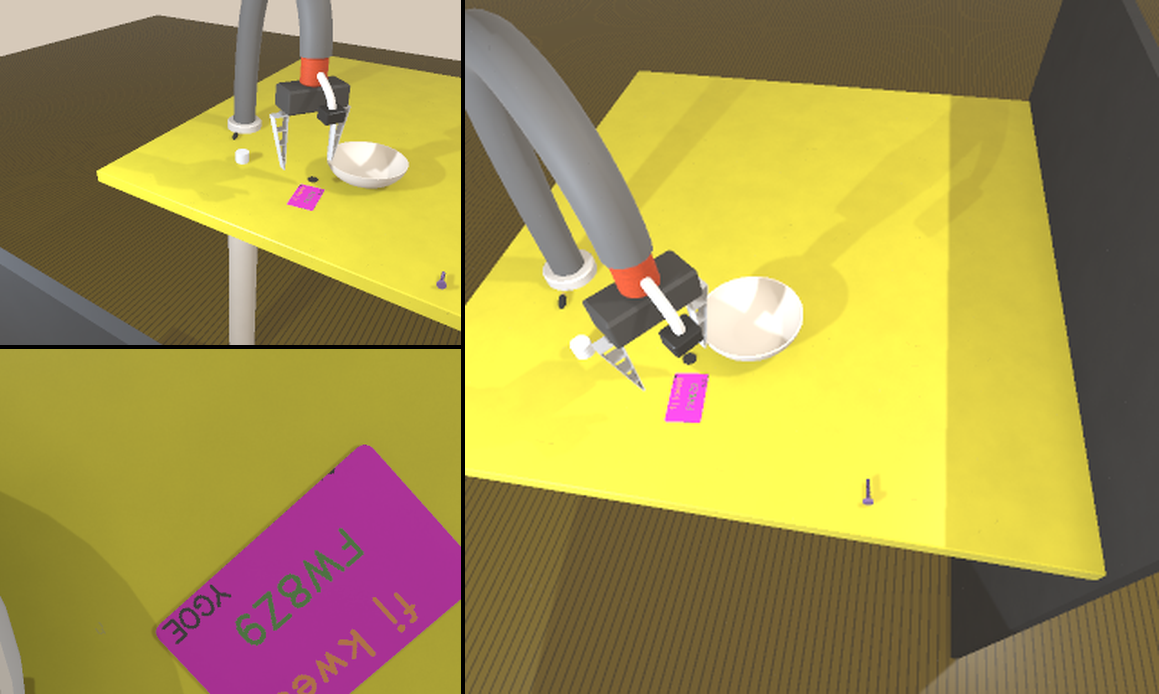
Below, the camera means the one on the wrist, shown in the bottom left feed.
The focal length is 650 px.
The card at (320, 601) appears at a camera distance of 193 millimeters.
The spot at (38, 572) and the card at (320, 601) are 85 millimeters apart.
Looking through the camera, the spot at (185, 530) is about 196 millimeters away.
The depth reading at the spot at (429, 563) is 187 millimeters.
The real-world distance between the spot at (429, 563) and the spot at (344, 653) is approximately 37 millimeters.
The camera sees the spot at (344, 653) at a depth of 194 millimeters.
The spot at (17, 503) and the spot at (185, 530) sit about 51 millimeters from each other.
